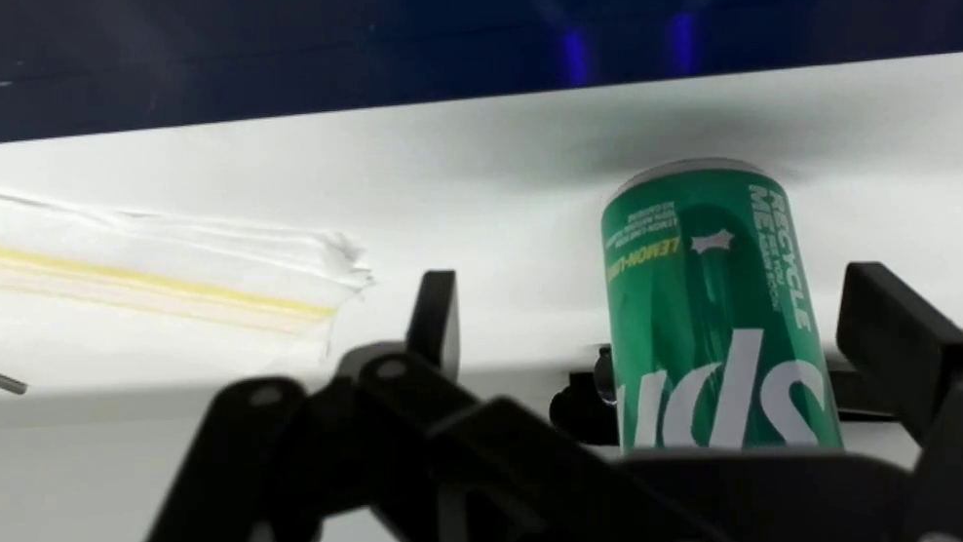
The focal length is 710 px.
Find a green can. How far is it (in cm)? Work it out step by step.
Pixel: (718, 359)
Opposite edges: (612, 317), (809, 299)
Span in pixels = √((809 - 612)² + (317 - 299)²) = 198 px
True span ≈ 5.3 cm
Depth = focal length × true span / span in pixels = 710 × 5.3 / 198 = 19.0 cm
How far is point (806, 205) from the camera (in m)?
0.23
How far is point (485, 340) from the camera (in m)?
0.35
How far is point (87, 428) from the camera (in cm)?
48.4
